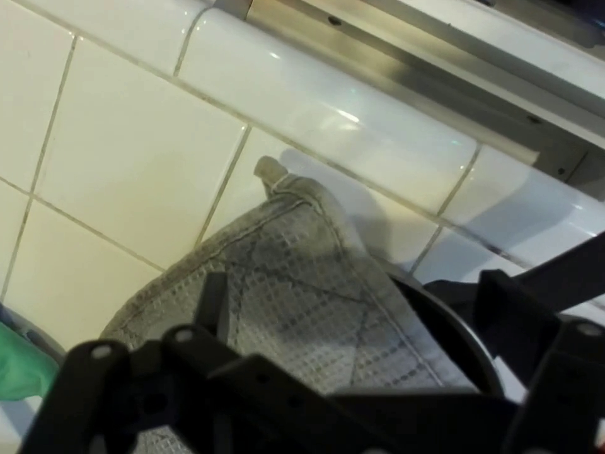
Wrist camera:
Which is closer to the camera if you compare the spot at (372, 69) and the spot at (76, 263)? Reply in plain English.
The spot at (76, 263) is closest.
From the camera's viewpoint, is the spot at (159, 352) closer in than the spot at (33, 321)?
yep
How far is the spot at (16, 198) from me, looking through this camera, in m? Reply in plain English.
I'd estimate 0.29 metres.
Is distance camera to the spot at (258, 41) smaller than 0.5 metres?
yep
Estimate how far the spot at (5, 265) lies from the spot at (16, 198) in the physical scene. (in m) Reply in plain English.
They're about 0.05 metres apart.
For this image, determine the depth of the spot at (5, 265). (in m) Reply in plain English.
0.30 metres.
